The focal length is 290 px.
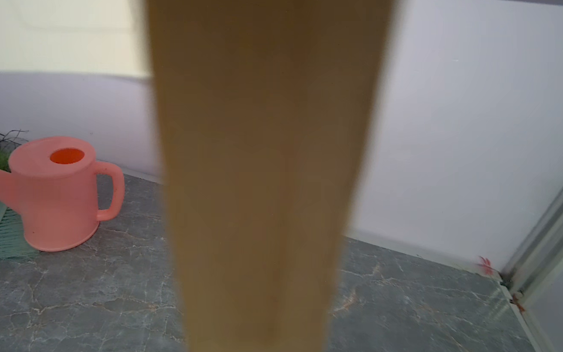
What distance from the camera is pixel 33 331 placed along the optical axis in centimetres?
29.3

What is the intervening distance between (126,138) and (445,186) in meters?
0.542

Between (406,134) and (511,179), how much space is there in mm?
147

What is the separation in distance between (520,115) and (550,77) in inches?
1.87

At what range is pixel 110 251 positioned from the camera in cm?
38.4

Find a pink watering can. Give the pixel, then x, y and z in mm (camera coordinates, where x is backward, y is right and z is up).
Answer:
(58, 191), at (-321, -272, -18)

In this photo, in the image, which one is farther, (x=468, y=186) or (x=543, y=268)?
(x=543, y=268)

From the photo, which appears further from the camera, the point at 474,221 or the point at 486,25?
the point at 474,221

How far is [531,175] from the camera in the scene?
438mm

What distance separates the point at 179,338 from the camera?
32.7 centimetres

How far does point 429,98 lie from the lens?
40.8cm

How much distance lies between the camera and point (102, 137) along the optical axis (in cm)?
52.4

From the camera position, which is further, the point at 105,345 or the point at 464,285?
the point at 464,285

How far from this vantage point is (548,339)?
17.41 inches

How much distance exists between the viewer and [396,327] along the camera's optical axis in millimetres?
402

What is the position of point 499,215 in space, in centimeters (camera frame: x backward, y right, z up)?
(-47.3, 30.8, -5.0)

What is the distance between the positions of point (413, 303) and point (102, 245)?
0.437 metres

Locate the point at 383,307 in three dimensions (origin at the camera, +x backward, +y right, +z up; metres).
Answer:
(-0.420, 0.129, -0.158)
